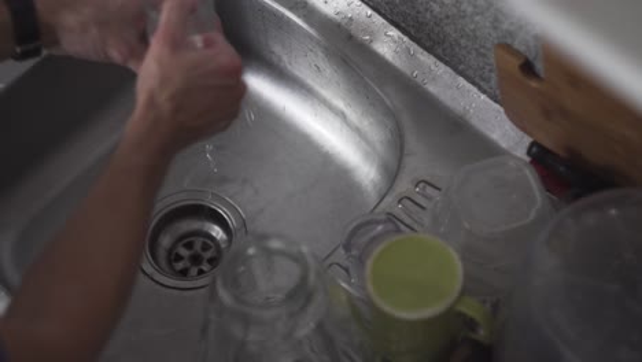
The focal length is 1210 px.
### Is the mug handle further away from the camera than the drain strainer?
no

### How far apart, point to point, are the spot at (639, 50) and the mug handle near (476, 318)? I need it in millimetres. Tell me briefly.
Looks like 298 millimeters.

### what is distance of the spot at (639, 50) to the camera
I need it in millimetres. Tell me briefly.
Estimated at 626 millimeters.

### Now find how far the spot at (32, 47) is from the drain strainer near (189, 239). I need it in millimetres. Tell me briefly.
Close to 272 millimeters.

